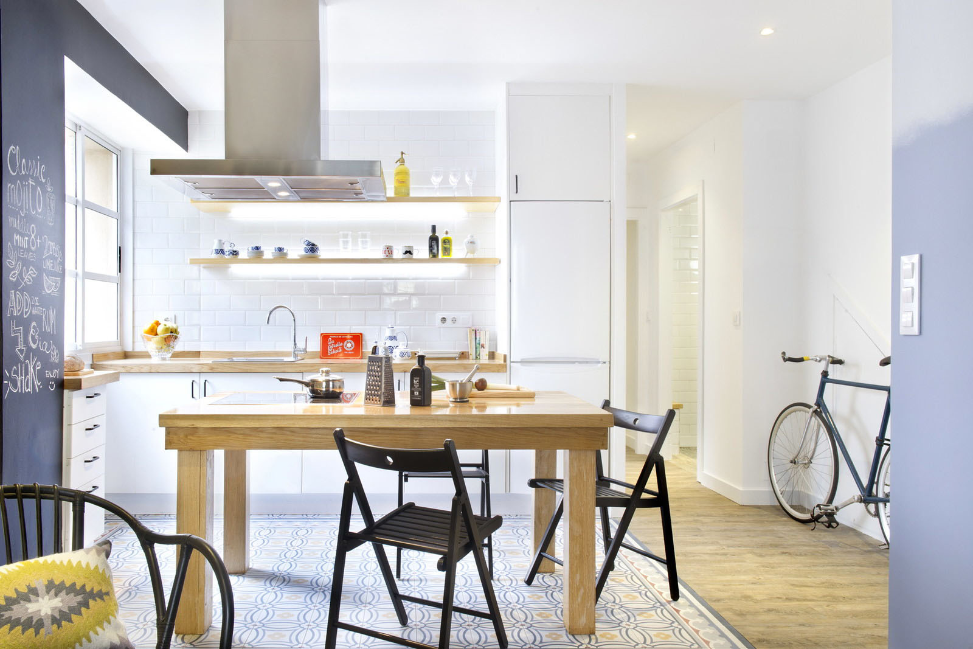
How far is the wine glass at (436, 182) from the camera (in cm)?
452.3
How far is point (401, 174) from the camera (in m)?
4.410
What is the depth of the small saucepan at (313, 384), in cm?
276.0
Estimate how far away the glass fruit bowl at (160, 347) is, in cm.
425.4
